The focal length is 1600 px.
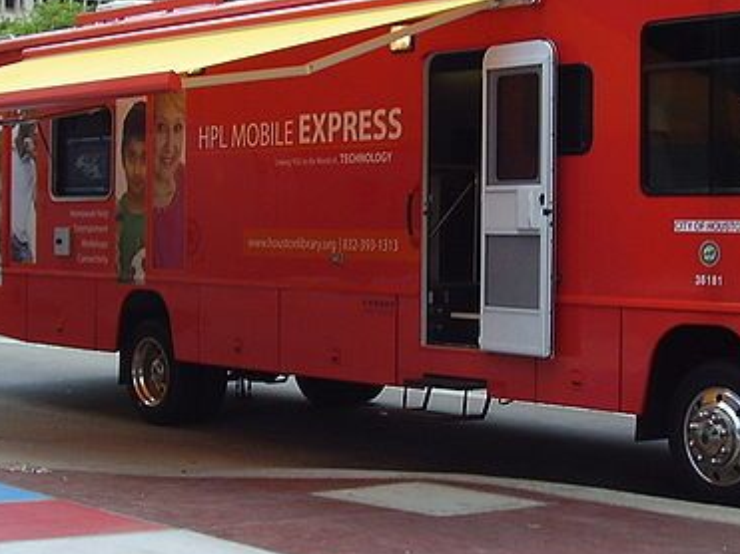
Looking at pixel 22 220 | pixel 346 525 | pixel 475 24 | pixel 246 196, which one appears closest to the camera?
pixel 346 525

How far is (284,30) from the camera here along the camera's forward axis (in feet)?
39.6

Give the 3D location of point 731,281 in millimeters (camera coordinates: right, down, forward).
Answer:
(2165, 30, 9544)

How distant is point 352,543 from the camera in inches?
342

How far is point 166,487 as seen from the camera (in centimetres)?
1071

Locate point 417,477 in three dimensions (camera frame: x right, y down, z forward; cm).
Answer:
(33, 139, 1119)

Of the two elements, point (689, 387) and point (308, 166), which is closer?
point (689, 387)

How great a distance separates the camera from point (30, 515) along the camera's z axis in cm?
910

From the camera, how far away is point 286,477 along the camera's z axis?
448 inches

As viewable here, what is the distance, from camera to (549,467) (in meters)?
12.1

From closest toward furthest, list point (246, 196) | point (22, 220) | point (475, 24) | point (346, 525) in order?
point (346, 525) < point (475, 24) < point (246, 196) < point (22, 220)

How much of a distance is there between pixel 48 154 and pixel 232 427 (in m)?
3.45

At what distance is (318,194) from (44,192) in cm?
431

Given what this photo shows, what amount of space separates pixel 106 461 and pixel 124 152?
3686 millimetres

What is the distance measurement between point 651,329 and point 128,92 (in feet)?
13.0

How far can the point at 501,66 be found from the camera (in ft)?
35.8

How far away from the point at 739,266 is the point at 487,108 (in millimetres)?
2334

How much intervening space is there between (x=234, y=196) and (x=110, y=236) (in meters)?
2.01

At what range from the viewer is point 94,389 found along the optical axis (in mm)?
17818

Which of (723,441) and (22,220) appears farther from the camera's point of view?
(22,220)

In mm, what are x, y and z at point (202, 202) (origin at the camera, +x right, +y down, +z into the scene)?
(-1432, -641, 13682)

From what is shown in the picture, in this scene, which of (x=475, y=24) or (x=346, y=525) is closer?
(x=346, y=525)

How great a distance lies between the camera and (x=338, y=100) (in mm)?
12299
